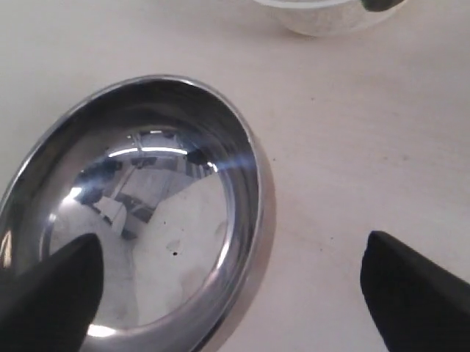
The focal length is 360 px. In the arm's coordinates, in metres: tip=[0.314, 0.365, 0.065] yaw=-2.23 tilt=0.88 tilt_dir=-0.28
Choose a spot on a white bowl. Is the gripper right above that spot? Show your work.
White bowl: pixel (313, 17)
Going straight down, the gripper lands at: (286, 282)
Error right in the picture ≈ 0.031 m
Error up in the picture ≈ 0.128 m
Picture right, in the arm's axes = (cos(yaw), sin(yaw)) = (cos(-2.23), sin(-2.23)) = (-0.612, -0.790)
Picture up, in the arm's axes = (-sin(yaw), cos(yaw)) = (0.790, -0.612)
Move = error right × picture right + error up × picture up = 0.031 × (-0.612, -0.790) + 0.128 × (0.790, -0.612) = (0.082, -0.103) m
Target = tip + move = (0.314, 0.365) + (0.082, -0.103) = (0.396, 0.262) m
Length of the move = √(0.082² + (-0.103)²) = 0.132 m
Lined up (within 0.02 m)? 0.132 ≥ 0.02, so no
